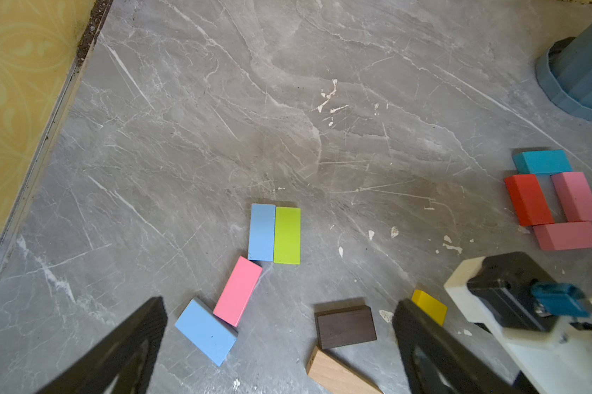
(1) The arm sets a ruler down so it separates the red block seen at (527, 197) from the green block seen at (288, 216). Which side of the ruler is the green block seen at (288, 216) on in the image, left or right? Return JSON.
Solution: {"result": "left"}
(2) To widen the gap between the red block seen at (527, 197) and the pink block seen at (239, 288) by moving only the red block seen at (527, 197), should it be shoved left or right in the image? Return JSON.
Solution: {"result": "right"}
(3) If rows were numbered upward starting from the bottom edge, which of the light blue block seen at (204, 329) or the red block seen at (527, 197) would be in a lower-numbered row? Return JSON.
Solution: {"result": "the light blue block"}
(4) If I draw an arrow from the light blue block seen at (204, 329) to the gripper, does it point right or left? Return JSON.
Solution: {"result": "right"}
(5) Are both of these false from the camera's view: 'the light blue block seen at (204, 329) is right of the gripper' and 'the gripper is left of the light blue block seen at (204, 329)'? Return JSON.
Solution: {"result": "yes"}
